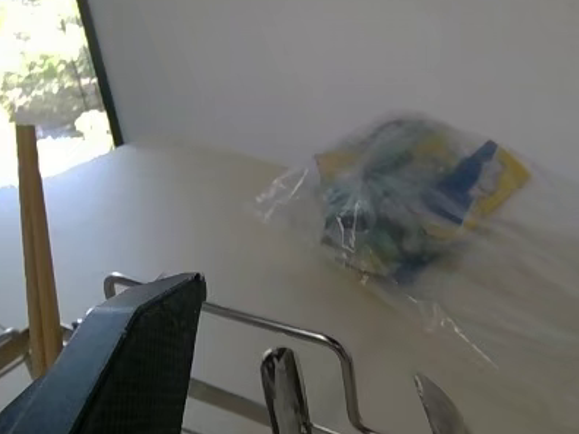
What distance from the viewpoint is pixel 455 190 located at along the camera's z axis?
22.14 inches

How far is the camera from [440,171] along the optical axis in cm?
57.3

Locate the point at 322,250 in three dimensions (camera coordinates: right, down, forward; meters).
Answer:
(0.031, 0.031, 0.530)

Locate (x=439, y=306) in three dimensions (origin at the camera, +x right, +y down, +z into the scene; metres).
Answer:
(0.118, 0.070, 0.447)

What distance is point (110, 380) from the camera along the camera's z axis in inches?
2.54

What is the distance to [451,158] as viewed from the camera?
0.59 m

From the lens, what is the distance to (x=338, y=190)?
1.800ft

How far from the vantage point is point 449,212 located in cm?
54.1

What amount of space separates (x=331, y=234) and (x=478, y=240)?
0.13m

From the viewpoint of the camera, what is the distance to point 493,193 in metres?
0.57

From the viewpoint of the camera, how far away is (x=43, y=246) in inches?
10.05

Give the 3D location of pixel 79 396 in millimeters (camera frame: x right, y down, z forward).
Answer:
(-22, 19, 61)

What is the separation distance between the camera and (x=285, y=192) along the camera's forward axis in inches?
22.44

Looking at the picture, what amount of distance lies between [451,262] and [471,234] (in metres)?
0.05

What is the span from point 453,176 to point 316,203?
0.14 metres

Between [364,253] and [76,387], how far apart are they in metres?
0.45
